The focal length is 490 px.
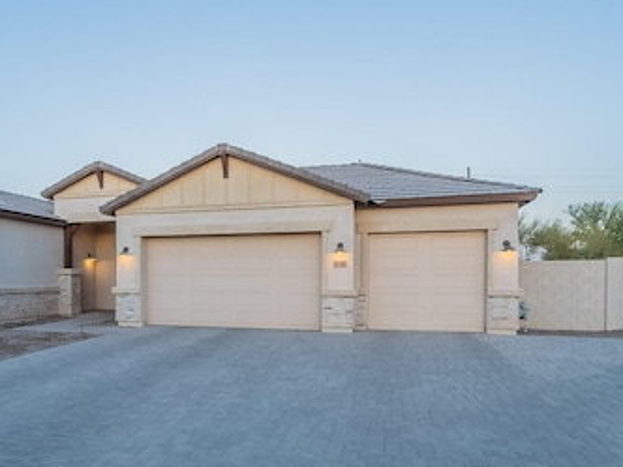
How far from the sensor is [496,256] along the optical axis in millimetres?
14953

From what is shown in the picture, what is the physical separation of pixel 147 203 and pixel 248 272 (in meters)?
3.99

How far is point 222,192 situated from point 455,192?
672 cm

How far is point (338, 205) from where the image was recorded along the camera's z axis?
14.6 metres

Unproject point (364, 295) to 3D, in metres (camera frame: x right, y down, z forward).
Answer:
(1.50, 1.93, 15.34)

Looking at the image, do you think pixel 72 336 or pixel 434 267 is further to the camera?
pixel 434 267

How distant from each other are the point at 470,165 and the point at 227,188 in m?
21.6

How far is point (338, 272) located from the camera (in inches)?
564

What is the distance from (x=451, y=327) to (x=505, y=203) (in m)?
3.77

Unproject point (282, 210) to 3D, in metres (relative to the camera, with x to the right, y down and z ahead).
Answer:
(-0.97, -0.64, 14.75)

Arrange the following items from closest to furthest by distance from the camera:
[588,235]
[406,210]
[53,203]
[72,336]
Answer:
1. [72,336]
2. [406,210]
3. [53,203]
4. [588,235]

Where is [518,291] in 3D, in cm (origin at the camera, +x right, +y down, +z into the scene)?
(554, 171, 1492)

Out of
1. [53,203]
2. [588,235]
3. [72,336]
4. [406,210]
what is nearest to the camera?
[72,336]

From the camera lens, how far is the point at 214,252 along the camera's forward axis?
15.0 meters

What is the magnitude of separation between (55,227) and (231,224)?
8.34m

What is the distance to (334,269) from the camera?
14327mm

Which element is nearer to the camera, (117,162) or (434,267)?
(434,267)

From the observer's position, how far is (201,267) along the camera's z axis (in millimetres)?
15009

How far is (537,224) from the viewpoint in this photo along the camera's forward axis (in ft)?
110

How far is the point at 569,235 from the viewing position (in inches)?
1252

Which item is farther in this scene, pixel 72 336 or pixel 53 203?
pixel 53 203

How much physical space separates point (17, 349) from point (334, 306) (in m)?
8.56

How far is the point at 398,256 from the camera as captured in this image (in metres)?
15.4
